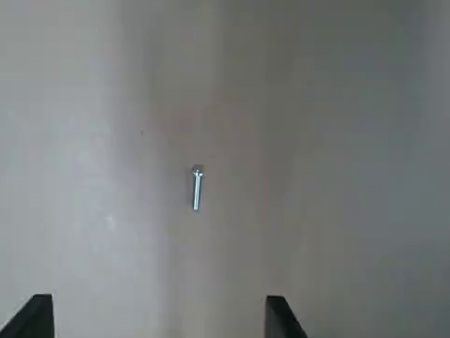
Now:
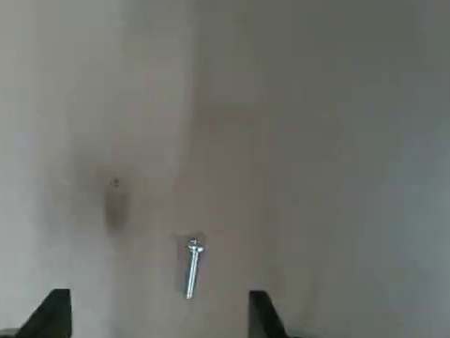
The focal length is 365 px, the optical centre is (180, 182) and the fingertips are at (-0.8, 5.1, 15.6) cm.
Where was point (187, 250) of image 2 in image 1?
[192, 175]
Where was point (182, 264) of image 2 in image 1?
[189, 187]
